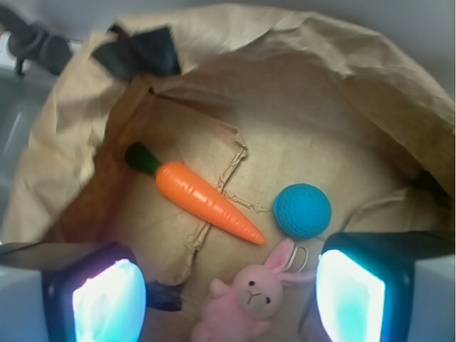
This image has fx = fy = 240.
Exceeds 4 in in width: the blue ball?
no
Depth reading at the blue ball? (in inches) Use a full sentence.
The blue ball has a depth from the camera of 6.4 in.
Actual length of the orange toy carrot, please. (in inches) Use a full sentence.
The true length of the orange toy carrot, not its pixel size, is 5.0 in.
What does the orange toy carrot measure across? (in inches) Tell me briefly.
In reality, the orange toy carrot is 1.0 in wide.
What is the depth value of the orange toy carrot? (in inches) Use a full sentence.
From the viewpoint of this photo, the orange toy carrot is 6.8 in away.
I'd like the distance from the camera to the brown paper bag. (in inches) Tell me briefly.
The brown paper bag sits 5.9 in from the camera.
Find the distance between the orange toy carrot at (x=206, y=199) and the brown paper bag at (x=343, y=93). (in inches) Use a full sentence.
Measured in 3D, the distance from the orange toy carrot to the brown paper bag is 4.6 in.
